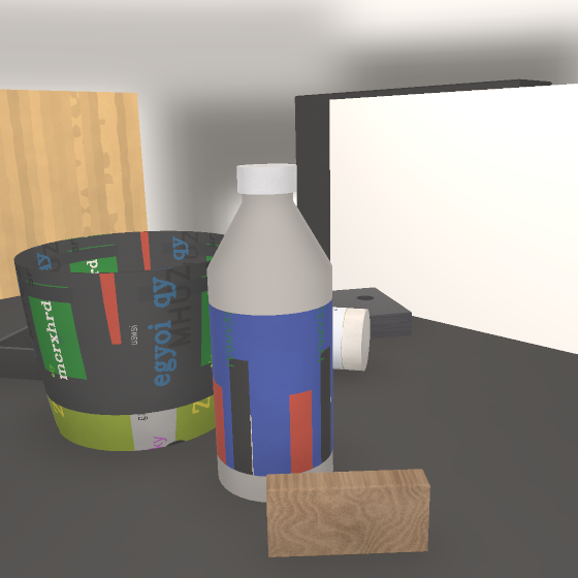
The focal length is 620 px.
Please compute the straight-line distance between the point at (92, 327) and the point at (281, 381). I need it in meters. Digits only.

0.116

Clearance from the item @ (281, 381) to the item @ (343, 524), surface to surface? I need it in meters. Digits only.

0.030

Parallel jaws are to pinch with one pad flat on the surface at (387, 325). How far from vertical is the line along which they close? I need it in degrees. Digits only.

90

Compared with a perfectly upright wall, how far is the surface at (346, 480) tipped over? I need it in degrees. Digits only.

90

